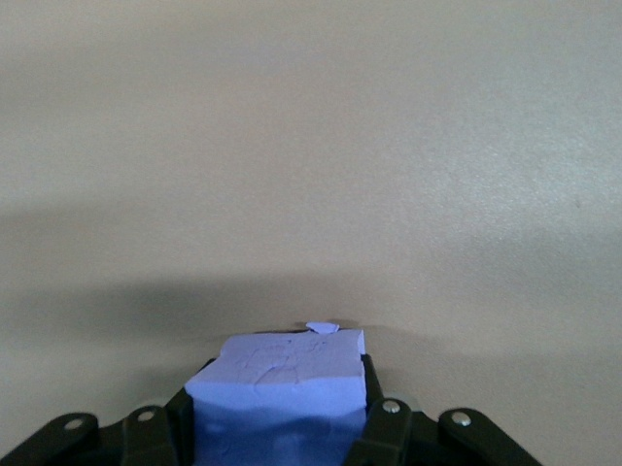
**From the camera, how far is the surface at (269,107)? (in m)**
about 0.190 metres

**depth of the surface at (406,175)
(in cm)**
about 18.0 centimetres

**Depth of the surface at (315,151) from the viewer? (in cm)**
about 18.7 centimetres

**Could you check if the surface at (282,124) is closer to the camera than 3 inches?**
no

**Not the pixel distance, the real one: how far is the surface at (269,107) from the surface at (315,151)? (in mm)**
about 33 millimetres

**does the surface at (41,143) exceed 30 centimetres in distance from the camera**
no

